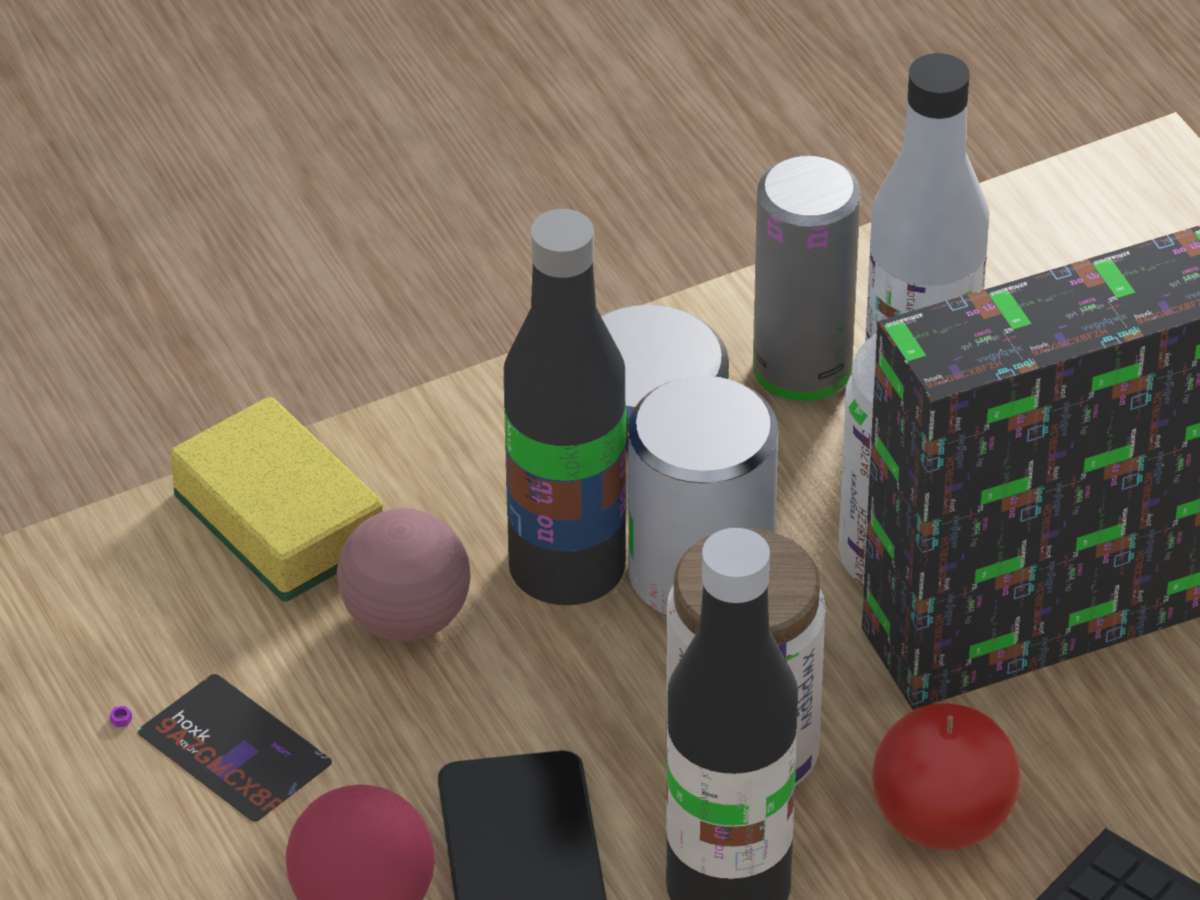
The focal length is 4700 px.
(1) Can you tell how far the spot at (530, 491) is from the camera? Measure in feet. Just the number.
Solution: 7.6
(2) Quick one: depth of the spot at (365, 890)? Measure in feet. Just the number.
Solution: 7.2
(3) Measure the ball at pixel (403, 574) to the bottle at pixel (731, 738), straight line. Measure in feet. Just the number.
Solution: 0.8
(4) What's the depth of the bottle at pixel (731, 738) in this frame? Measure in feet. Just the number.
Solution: 7.0
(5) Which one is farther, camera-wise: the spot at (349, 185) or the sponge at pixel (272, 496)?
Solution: spot at (349, 185)
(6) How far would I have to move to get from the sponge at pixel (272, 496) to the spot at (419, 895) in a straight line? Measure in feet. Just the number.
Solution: 0.9
